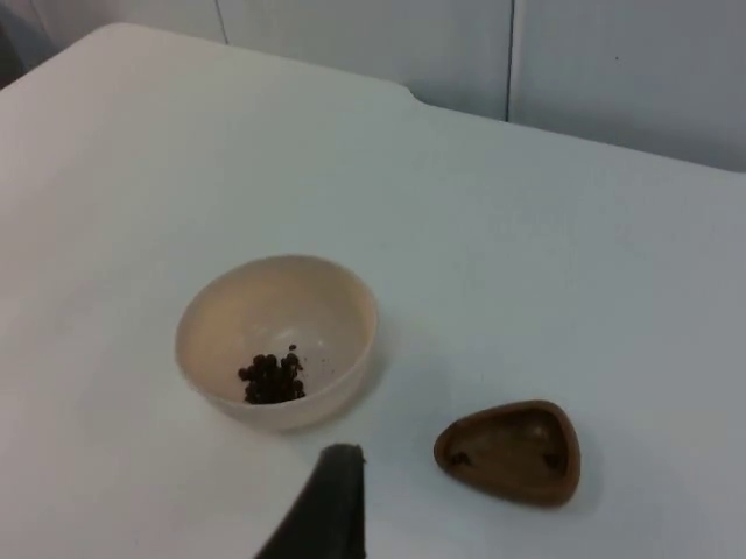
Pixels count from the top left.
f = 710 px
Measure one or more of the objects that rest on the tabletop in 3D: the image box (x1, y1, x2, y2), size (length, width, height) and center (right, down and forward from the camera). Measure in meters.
1. brown wooden bowl: [434, 401, 580, 507]; [0.092, 0.067, 0.027]; [0.090, 0.118, 0.477] m
2. white bowl: [176, 256, 378, 430]; [0.141, 0.140, 0.070]; [-0.067, 0.057, 0.527] m

